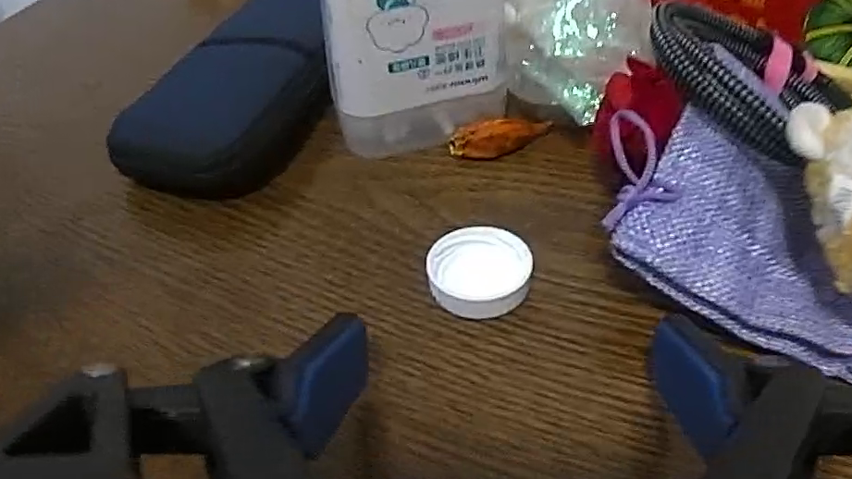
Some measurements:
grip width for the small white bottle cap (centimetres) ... 2.9
